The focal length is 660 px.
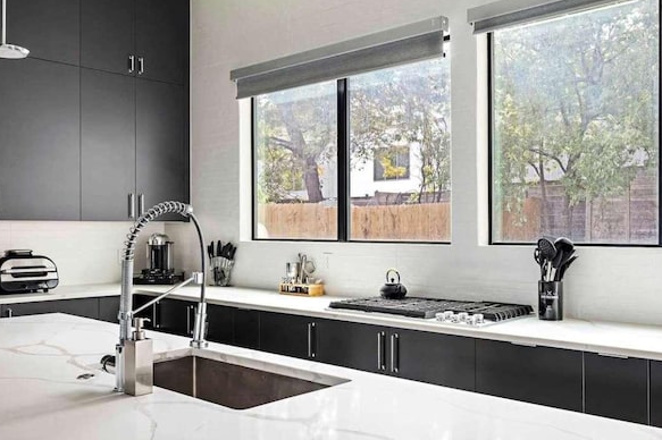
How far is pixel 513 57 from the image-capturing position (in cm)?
339

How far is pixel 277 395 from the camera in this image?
6.28ft

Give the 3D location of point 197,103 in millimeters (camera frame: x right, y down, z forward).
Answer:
(-1013, -880, 5019)

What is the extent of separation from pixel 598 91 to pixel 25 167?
3320 mm

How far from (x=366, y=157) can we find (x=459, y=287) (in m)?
1.04

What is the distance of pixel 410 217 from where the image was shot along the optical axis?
150 inches

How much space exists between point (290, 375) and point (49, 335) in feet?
3.50

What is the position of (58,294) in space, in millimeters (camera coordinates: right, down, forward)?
(-1672, 456, 4075)

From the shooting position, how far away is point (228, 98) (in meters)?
4.77

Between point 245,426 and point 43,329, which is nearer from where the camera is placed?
point 245,426

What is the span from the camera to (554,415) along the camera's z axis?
1445mm

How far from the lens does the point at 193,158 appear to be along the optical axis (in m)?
5.05

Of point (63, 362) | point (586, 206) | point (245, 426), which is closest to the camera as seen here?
point (245, 426)

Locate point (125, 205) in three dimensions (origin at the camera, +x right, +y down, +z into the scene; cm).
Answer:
(-143, -10, 461)

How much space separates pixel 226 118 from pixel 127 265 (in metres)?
3.25

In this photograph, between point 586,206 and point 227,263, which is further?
point 227,263

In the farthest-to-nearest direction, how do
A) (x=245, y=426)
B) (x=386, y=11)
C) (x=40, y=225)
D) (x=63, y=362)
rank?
(x=40, y=225), (x=386, y=11), (x=63, y=362), (x=245, y=426)

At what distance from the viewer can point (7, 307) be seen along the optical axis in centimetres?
379

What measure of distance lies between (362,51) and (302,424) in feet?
9.43

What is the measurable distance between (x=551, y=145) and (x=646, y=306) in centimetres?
88

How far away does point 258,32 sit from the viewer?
4.58 meters

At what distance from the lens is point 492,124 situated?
3.44m

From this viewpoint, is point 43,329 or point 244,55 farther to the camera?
point 244,55
